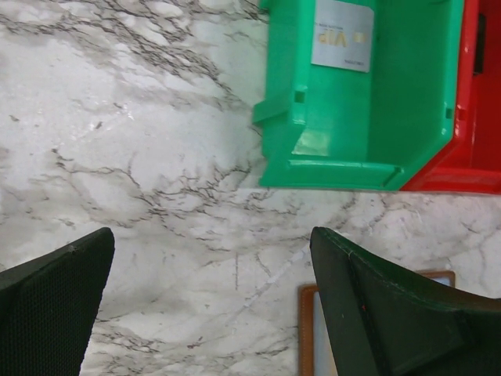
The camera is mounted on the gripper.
To be in line with the gold VIP card at pixel column 344, row 19, the fingertips should slide 4.2 inches to the right.
Straight-line range from the fingertips to the red bin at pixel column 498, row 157: 12.1 inches.
